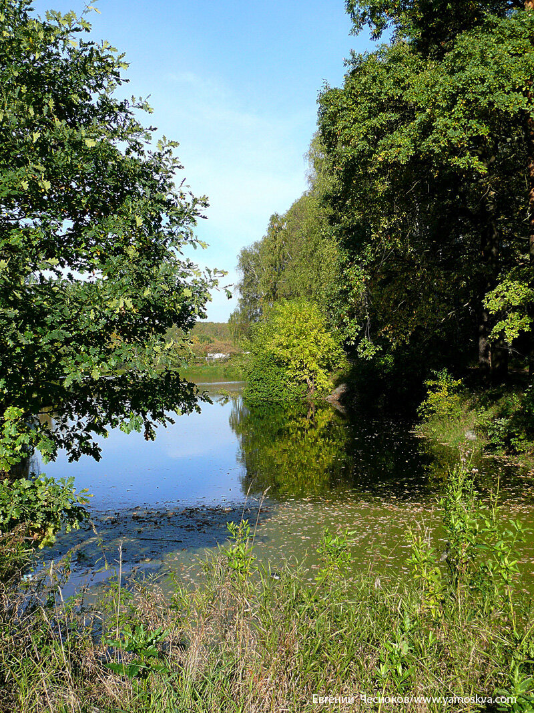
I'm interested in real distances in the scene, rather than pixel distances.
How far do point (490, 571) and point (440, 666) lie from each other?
873 mm

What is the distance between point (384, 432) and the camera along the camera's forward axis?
67.4 ft

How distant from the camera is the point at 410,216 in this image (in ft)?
55.3

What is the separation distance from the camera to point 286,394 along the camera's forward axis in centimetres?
3428

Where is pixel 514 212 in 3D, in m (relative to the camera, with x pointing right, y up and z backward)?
(8.34, 4.85, -16.47)

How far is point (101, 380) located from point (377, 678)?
4.23 meters

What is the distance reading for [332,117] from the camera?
46.1 ft

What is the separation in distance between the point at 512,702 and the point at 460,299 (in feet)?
55.4

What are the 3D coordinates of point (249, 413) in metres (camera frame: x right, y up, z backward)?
(-1.10, -3.71, -31.66)

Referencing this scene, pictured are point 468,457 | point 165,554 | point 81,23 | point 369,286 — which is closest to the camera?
point 81,23

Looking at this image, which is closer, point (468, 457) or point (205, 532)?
point (205, 532)

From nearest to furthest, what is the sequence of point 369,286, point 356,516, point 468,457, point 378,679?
point 378,679 < point 356,516 < point 468,457 < point 369,286

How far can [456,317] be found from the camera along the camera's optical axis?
64.2ft

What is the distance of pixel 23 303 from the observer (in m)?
4.41

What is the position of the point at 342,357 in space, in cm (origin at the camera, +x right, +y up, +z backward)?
(458, -8, -2989)

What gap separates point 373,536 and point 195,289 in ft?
17.4

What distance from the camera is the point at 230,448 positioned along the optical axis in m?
20.2

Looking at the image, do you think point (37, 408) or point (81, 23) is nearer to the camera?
point (37, 408)

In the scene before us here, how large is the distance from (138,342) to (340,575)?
319 cm

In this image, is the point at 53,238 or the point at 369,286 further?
the point at 369,286

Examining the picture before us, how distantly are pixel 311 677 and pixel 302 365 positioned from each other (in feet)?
78.6

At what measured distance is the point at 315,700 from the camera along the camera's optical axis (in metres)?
2.95

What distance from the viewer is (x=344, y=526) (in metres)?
9.09
